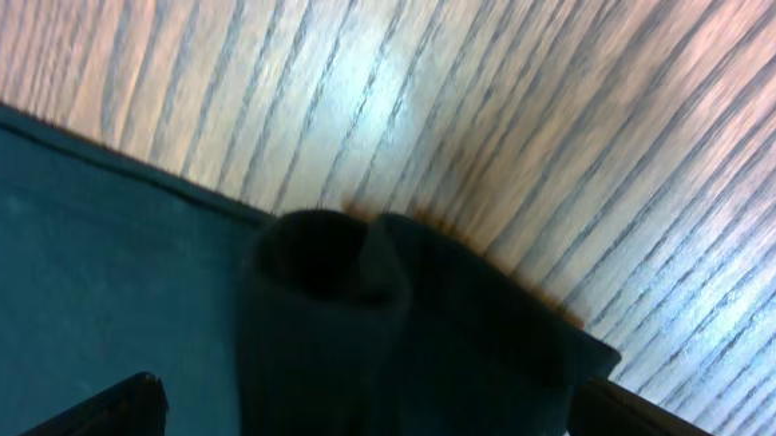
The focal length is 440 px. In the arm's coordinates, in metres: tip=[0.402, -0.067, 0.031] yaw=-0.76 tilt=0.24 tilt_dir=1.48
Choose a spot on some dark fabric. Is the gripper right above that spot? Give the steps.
Dark fabric: pixel (411, 367)
Spot straight below the gripper: (382, 338)
Gap right in the picture ≈ 0.008 m
Gap up in the picture ≈ -0.012 m
Picture right, in the arm's axes = (cos(yaw), sin(yaw)) = (cos(-0.76), sin(-0.76)) = (0.725, -0.689)
Picture up, in the arm's axes = (-sin(yaw), cos(yaw)) = (0.689, 0.725)
Move = gap right × picture right + gap up × picture up = 0.008 × (0.725, -0.689) + (-0.012) × (0.689, 0.725) = (-0.002, -0.014) m
Goal = tip + move = (0.402, -0.067) + (-0.002, -0.014) = (0.400, -0.081) m
Length of the move = √((-0.002)² + (-0.014)²) = 0.014 m
Lined up (within 0.02 m)? 0.014 < 0.02, so yes
